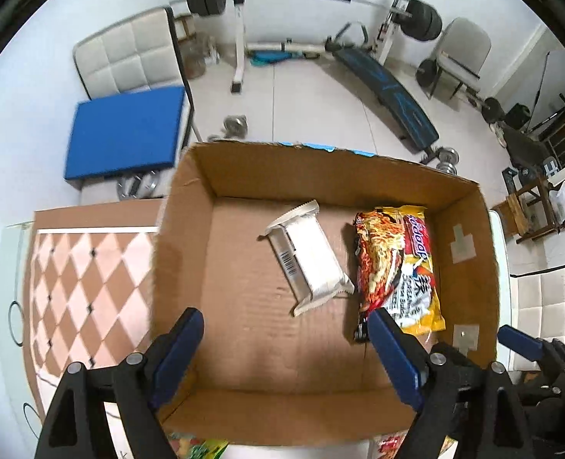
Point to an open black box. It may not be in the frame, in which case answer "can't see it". can't see it
is there a diamond-patterned cloth here
True or false? true
At which pixel can you see a silver-white packet, and how far away, in mm? It may not be in the frame, in which case answer "can't see it". (314, 260), 247 millimetres
At what distance from the camera does pixel (244, 285) appear in mm? 264
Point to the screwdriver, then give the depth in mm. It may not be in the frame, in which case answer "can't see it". can't see it
